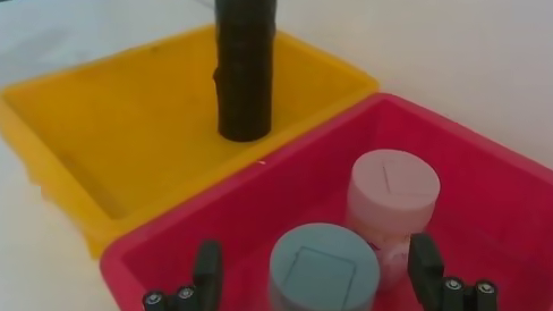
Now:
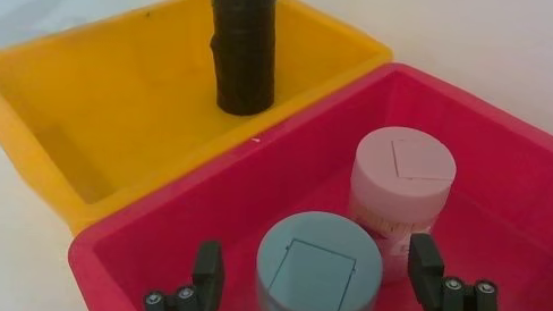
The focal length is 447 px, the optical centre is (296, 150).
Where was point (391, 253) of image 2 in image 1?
[384, 262]
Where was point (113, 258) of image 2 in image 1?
[137, 269]
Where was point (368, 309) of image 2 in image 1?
[368, 305]
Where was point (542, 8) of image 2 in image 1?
[511, 44]
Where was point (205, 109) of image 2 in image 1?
[206, 136]
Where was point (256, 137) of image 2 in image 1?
[262, 160]
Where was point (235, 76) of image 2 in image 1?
[236, 105]
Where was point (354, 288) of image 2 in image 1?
[355, 287]
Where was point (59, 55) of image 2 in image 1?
[74, 86]
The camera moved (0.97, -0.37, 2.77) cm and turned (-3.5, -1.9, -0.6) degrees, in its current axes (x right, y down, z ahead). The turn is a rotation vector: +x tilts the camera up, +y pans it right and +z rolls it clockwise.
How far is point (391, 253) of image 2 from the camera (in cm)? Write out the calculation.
Same point in image 1: (384, 262)
Lens distortion: small
Without the rotation = (384, 262) rotated by (3.5, 1.9, 0.6) degrees = (397, 235)
Parallax in y = 235 - 253 = -18 px
Pixels from centre = 235 - 150 = 85 px
Depth = (focal length * move down - pixels from centre * move ahead) / parallax = (447 * (-0.37) - 85 * 2.77) / (-18) = (-165.39 - 235.45) / (-18) = -400.84 / (-18) = 22.3 cm
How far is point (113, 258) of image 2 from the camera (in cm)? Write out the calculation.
Same point in image 1: (137, 269)
Lens distortion: small
Without the rotation = (137, 269) rotated by (3.5, 1.9, 0.6) degrees = (155, 238)
Parallax in x = 155 - 113 = 42 px
Pixels from centre = 155 - 296 = -141 px
Depth = (focal length * move right - pixels from centre * move ahead) / parallax = (447 * 0.97 - (-141) * 2.77) / 42 = (433.59 - (-390.57)) / 42 = 824.16 / 42 = 19.6 cm
